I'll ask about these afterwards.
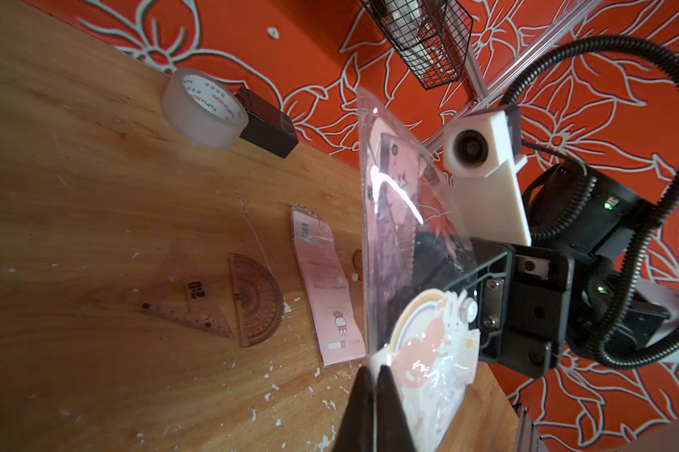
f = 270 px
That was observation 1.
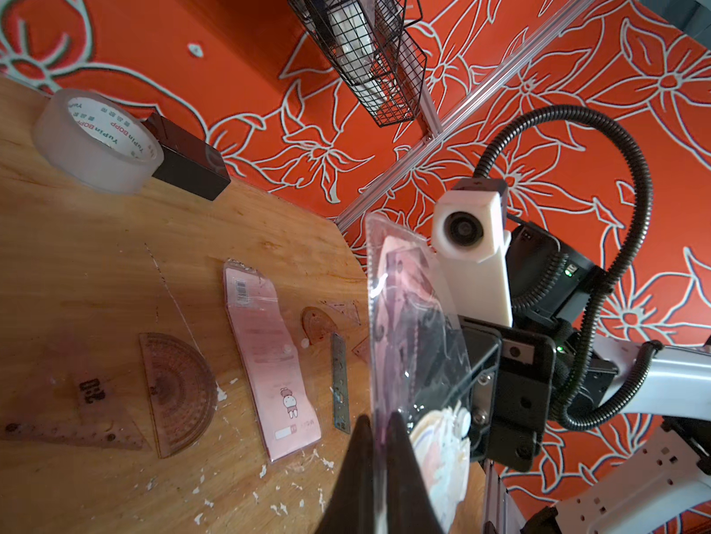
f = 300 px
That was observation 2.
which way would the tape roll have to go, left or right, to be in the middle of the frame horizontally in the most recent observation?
Right

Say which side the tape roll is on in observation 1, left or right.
Left

